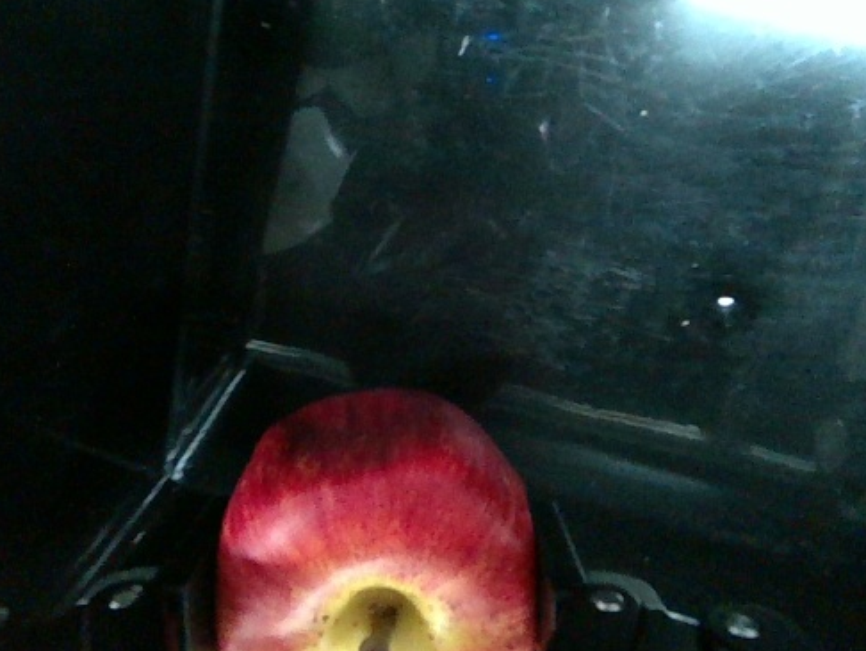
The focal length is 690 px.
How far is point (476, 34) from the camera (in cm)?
16.7
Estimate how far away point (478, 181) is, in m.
0.18
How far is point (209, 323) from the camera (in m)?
0.21
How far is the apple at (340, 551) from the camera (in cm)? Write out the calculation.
True size ≈ 6.0 cm
Edge pixels: (220, 551), (535, 551)
Size in pixels = 535 - 220 = 315 px
Distance = focal length × true size / size in pixels = 690 × 6.0 / 315 = 13.1 cm
